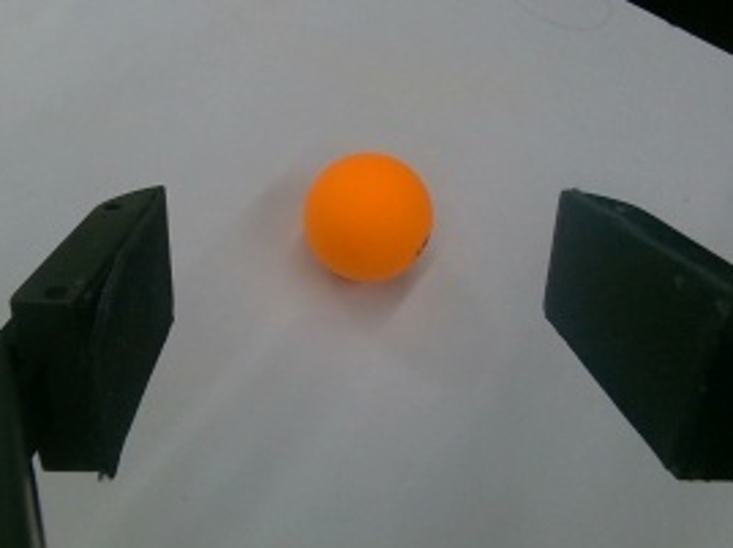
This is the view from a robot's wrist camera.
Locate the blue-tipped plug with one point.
I can't spot any blue-tipped plug.
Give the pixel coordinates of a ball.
(371, 216)
